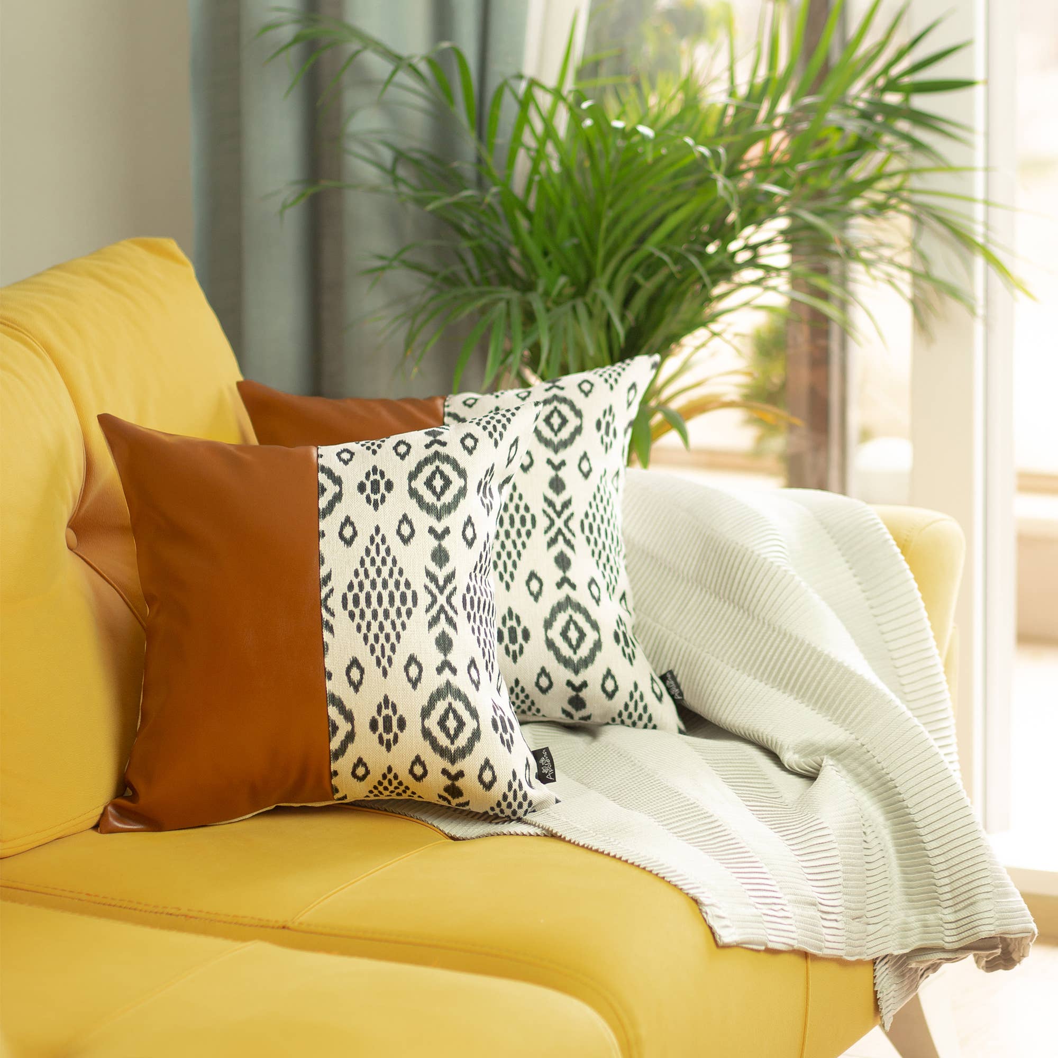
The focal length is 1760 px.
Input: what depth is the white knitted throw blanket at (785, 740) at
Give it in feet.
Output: 6.6 feet
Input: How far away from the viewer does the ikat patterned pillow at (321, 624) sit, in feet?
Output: 5.9 feet
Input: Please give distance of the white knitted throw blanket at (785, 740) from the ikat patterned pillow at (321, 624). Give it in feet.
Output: 1.8 feet
